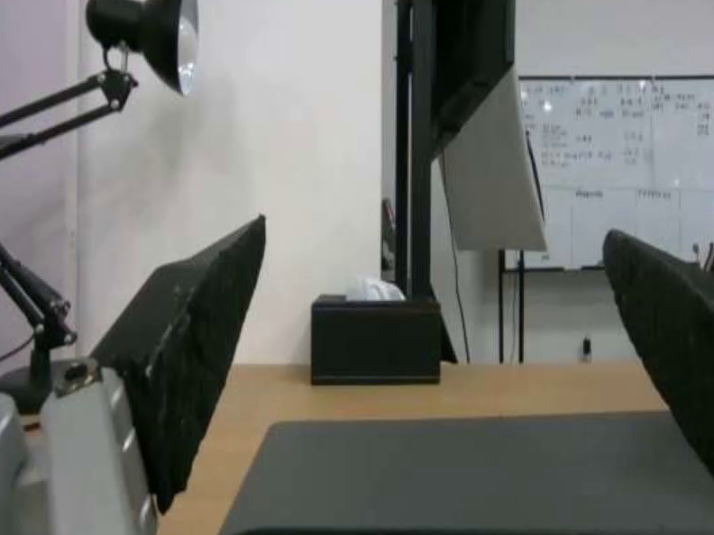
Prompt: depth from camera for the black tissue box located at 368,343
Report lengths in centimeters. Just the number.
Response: 66.7

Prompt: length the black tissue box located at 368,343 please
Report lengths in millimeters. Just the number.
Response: 197

